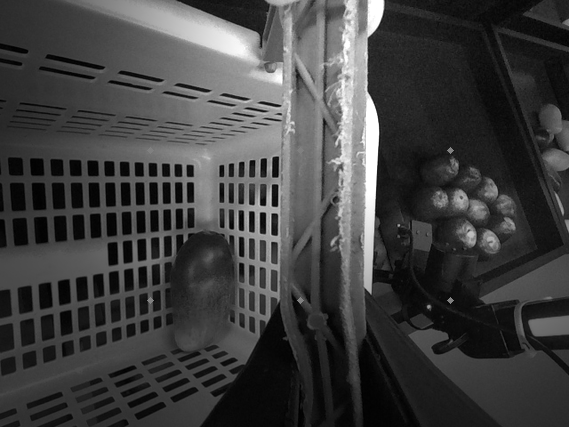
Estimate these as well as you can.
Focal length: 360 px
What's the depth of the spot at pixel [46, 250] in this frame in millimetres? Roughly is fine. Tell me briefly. The spot at pixel [46, 250] sits 294 millimeters from the camera.
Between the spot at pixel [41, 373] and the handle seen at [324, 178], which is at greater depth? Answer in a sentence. From the camera's viewpoint, the farther of the spot at pixel [41, 373] and the handle seen at [324, 178] is the spot at pixel [41, 373].
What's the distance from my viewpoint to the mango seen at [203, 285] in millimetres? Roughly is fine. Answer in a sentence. The scene depth at the mango seen at [203, 285] is 330 millimeters.
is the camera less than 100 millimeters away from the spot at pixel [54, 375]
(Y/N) N.
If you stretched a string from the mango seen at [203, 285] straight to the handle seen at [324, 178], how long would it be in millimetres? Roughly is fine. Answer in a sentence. The estimated distance from the handle seen at [324, 178] to the mango seen at [203, 285] is 279 millimeters.
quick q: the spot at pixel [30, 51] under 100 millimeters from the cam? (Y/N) N.
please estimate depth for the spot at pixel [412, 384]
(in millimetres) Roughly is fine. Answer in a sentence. The picture puts the spot at pixel [412, 384] at a depth of 62 millimeters.
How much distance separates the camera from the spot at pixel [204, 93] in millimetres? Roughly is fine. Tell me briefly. The depth of the spot at pixel [204, 93] is 203 millimeters.
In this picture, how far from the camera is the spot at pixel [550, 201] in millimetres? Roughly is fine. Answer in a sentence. From the viewpoint of this photo, the spot at pixel [550, 201] is 923 millimeters away.
